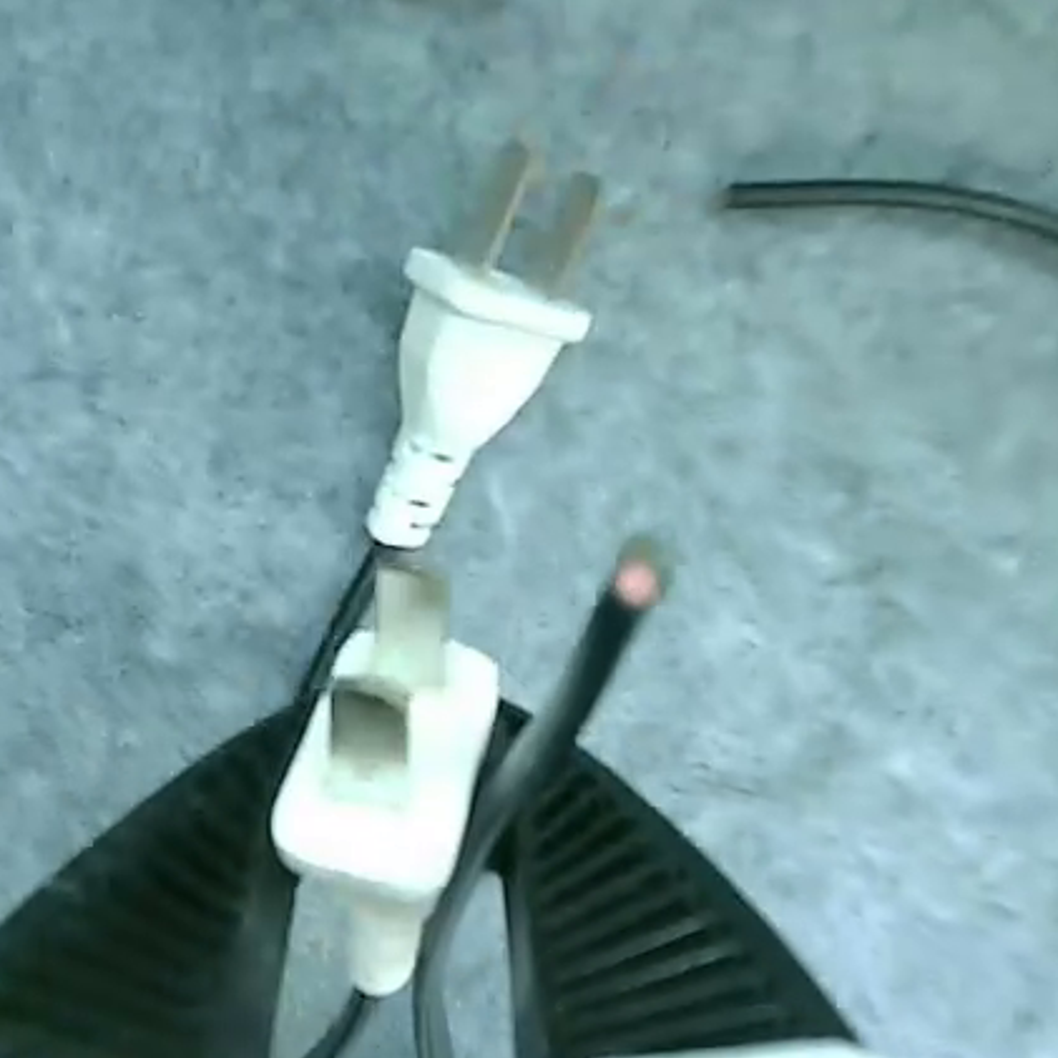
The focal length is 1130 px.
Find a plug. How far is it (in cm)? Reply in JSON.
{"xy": [483, 330], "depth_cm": 13.7}
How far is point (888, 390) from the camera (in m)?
0.160
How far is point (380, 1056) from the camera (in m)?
0.192
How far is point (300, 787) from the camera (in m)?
0.105
